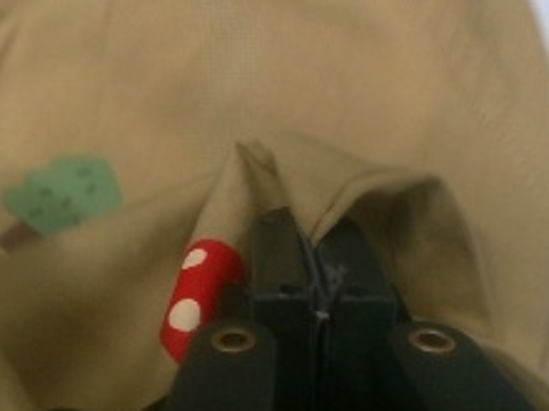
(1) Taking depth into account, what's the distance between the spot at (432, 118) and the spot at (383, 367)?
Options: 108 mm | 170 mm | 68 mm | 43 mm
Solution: 68 mm
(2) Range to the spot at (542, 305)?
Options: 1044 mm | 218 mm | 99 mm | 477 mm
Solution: 99 mm
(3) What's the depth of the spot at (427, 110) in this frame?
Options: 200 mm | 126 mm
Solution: 126 mm
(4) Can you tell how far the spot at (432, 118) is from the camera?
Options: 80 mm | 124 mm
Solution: 124 mm
